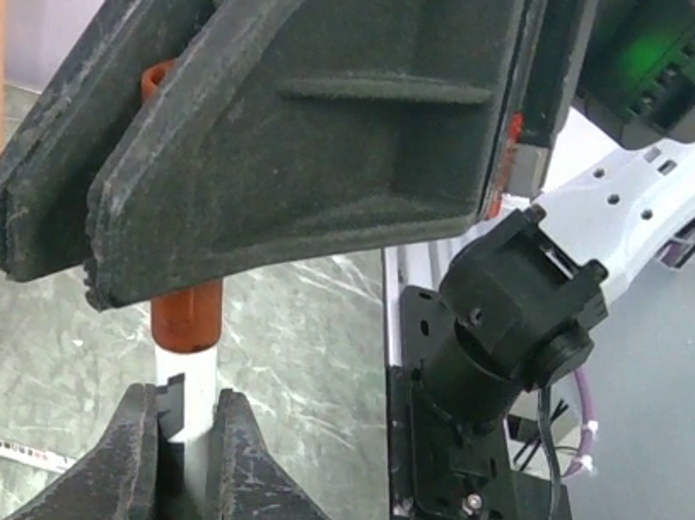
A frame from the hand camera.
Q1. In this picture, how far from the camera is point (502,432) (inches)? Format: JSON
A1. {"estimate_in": 20.4}

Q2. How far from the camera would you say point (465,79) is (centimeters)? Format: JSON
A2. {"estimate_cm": 12.9}

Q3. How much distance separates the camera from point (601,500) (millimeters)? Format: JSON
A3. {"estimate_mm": 515}

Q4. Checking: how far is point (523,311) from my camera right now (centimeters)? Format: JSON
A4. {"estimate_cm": 42.0}

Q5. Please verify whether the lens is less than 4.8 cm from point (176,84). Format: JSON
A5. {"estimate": false}

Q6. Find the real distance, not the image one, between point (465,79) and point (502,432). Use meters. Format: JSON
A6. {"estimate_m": 0.426}

